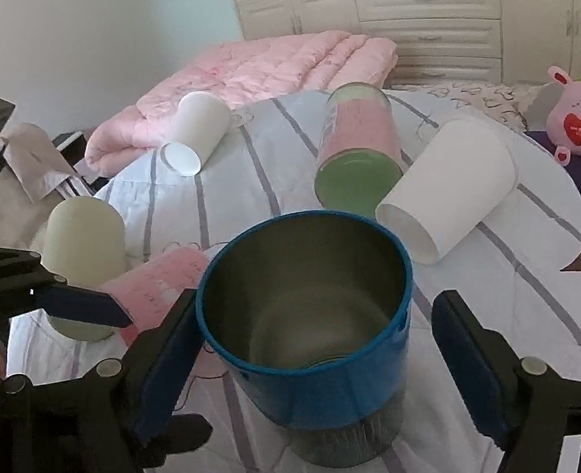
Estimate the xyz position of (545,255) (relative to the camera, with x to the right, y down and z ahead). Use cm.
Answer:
(16.8, 1.7, 19.6)

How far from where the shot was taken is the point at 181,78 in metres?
1.403

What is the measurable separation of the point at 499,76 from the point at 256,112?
67.33 inches

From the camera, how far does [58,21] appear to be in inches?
68.40

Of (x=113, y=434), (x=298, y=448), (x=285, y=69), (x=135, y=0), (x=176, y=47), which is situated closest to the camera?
(x=113, y=434)

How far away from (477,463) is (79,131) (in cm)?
273.7

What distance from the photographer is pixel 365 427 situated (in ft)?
0.383

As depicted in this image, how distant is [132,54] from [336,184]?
2.729 m

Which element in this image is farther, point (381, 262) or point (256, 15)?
point (256, 15)

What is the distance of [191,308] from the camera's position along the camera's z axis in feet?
0.350

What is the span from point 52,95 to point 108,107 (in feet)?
1.552

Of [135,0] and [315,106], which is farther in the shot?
[135,0]

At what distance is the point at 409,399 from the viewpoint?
0.164m

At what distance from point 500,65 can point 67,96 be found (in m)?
2.733

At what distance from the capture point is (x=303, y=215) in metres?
0.125

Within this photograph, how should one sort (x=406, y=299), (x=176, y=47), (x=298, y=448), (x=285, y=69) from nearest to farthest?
1. (x=406, y=299)
2. (x=298, y=448)
3. (x=285, y=69)
4. (x=176, y=47)

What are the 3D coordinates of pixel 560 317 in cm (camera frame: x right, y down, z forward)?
(15.5, 5.2, 16.4)

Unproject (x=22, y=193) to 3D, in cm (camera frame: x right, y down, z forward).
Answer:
(-75.4, -9.8, 79.9)

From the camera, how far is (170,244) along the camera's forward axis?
12.40 inches

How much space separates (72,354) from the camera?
0.240 meters

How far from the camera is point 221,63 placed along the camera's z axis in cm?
141.7

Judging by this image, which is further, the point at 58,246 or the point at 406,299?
the point at 58,246

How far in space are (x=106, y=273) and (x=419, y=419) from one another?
8.87 inches
